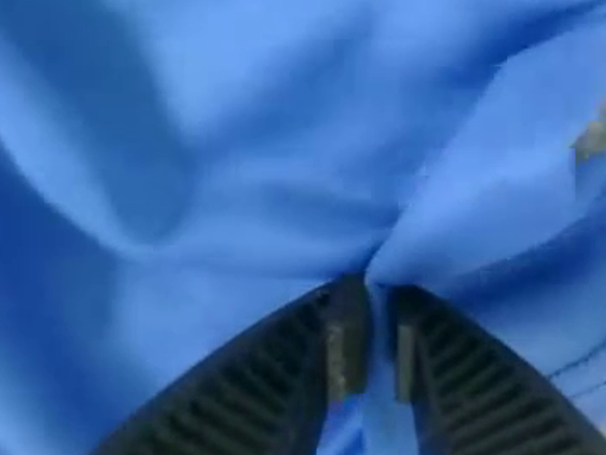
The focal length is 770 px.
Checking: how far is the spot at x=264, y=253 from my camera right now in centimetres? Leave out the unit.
13.1
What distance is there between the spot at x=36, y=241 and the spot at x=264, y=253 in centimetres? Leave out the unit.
3.8
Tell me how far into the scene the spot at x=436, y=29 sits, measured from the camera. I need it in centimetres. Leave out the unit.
11.3
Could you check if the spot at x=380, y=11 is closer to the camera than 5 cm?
Nope
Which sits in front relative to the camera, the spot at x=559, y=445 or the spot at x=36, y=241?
spot at x=559, y=445
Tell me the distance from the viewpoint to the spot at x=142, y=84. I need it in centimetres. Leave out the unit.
12.4
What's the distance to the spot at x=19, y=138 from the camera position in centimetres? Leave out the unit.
12.8
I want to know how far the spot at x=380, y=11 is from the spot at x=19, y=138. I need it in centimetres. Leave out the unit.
6.0
